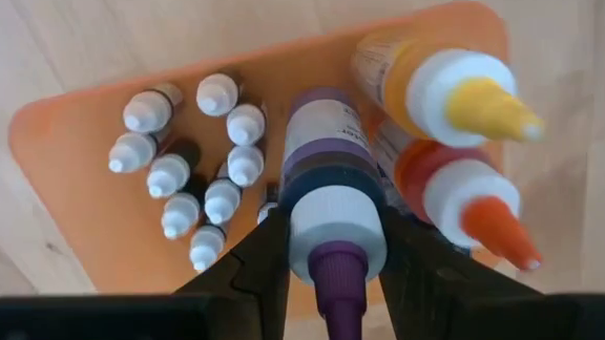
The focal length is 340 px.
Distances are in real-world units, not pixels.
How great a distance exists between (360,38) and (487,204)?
11.2 centimetres

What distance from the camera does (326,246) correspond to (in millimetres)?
84

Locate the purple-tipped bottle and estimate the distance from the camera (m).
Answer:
[330,209], 0.088 m

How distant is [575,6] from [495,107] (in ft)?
0.500

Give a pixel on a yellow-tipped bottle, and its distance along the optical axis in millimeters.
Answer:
(449, 84), 93 millimeters

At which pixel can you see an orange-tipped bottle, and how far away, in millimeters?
(461, 204), 108 millimeters

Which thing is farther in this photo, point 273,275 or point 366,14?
point 366,14

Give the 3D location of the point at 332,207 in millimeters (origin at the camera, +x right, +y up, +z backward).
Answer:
(8, -10, -89)

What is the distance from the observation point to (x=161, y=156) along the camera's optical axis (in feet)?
0.550

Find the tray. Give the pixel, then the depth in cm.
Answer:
(65,163), 19.6 cm

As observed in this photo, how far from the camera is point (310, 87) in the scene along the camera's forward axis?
187 millimetres

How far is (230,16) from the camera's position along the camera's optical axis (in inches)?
6.72

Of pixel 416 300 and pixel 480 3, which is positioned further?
pixel 480 3

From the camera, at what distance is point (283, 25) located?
17.4 cm

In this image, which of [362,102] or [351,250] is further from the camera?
[362,102]

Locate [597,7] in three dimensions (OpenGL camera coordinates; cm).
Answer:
(15.5, 8.5, -17.9)

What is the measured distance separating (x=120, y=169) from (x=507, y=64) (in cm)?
20.6

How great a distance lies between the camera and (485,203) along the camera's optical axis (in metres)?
0.104

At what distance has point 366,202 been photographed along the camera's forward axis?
9.3 cm

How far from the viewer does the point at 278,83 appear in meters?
0.185
